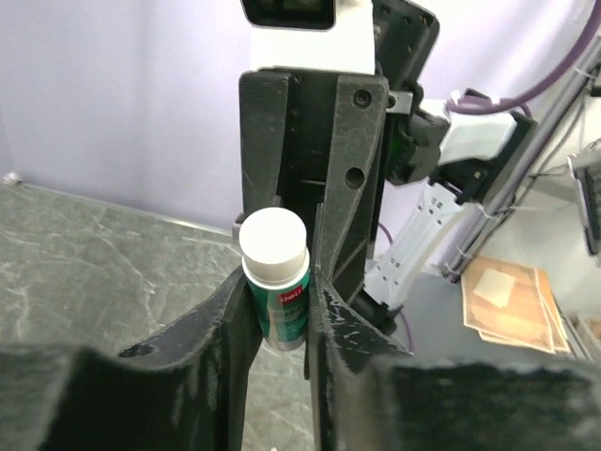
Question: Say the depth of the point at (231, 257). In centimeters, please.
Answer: 82.8 centimeters

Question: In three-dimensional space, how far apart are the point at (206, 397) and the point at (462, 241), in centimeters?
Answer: 91.4 centimeters

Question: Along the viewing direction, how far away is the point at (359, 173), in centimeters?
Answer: 17.2 centimeters

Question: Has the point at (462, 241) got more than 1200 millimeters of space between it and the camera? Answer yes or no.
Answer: no

